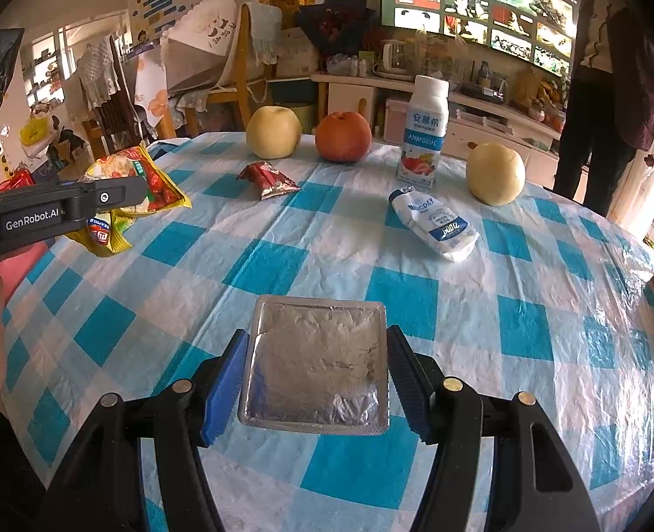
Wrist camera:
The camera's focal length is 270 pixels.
### What distance separates the silver foil packet at (317, 364) from the camera, in mm?
~109 mm.

### What distance separates the red wrapper at (269, 180) from the camera, in mm?
~276 mm.

### What distance separates pixel (481, 320) from the camera, in mm?
~177 mm.

### What distance separates pixel (367, 451) from the camera, in mm?
~121 mm.

### What distance separates pixel (237, 343) from the camera, in mm?
~99 mm.

### What distance separates pixel (469, 260) from the camera, in mm?
~221 mm.

### How far is pixel (237, 343) to the red wrapper at (269, 180), in mm?
~217 mm.

